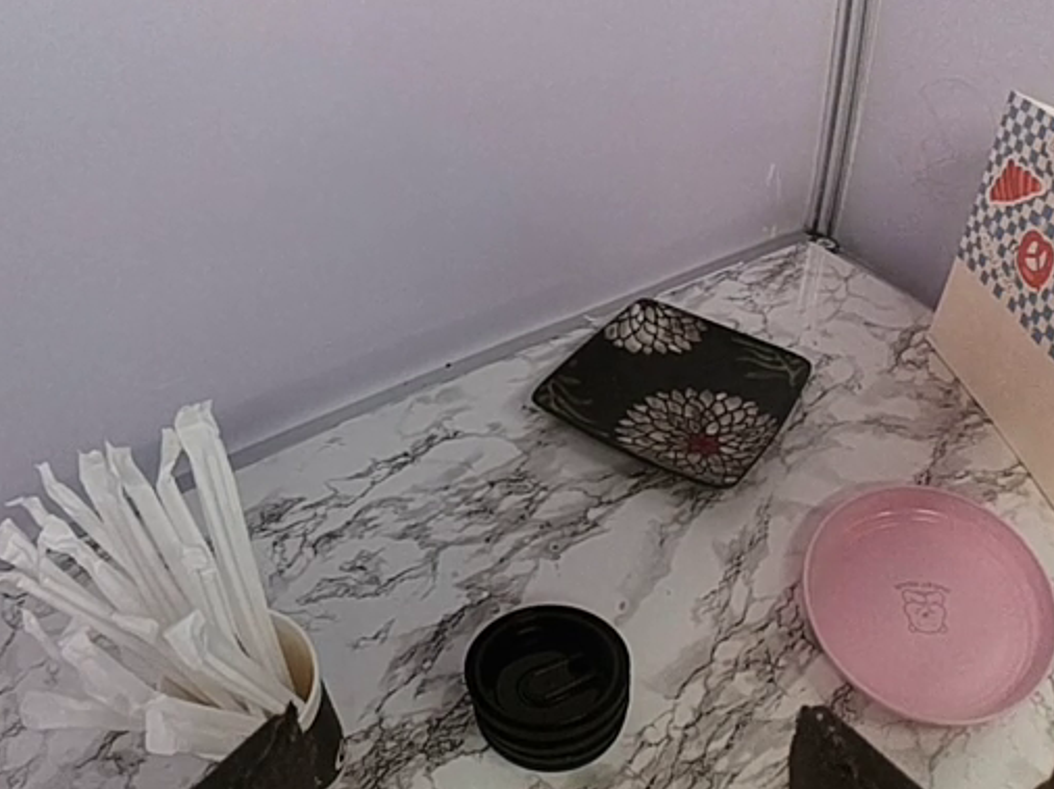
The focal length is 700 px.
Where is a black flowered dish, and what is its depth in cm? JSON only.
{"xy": [678, 390], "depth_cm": 61.3}
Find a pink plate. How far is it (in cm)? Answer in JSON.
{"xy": [932, 608], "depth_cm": 43.0}
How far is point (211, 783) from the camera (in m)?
0.070
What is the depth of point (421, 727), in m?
0.395
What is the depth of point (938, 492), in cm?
48.4
